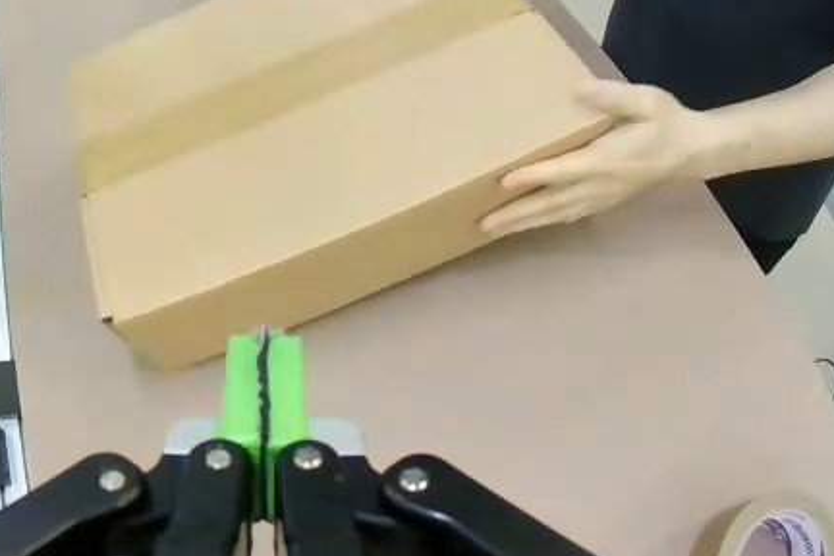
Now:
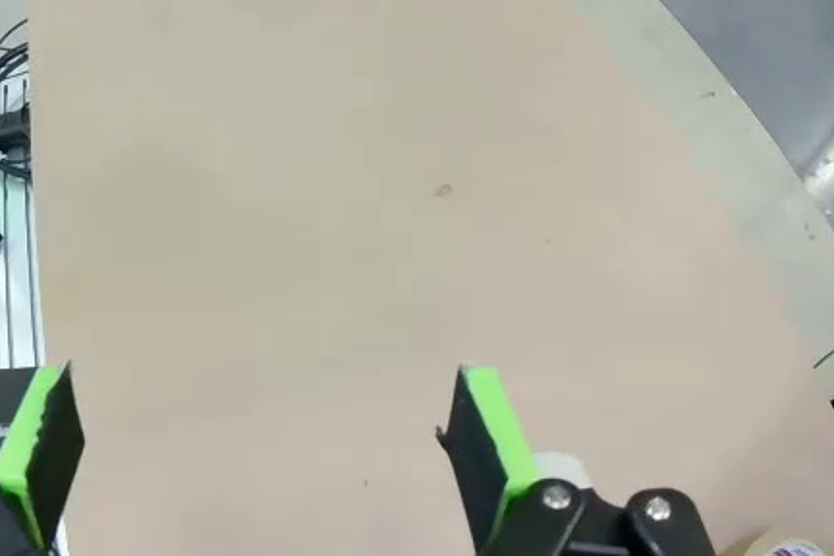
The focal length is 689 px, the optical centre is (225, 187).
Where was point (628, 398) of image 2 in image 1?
[604, 368]
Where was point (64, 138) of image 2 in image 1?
[30, 129]
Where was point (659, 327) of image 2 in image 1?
[634, 295]
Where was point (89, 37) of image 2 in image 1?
[54, 29]
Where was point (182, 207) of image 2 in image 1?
hidden
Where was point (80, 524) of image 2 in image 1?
hidden
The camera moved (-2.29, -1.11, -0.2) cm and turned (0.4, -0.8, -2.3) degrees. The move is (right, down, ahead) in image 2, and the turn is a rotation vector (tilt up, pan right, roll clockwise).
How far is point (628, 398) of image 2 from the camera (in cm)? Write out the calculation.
Same point in image 1: (604, 368)
Lens distortion: too large to triangulate
Depth by eye ≈ 43.2 cm
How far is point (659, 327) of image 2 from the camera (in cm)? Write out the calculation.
Same point in image 1: (634, 295)
Lens distortion: too large to triangulate
Depth by eye ≈ 45.6 cm
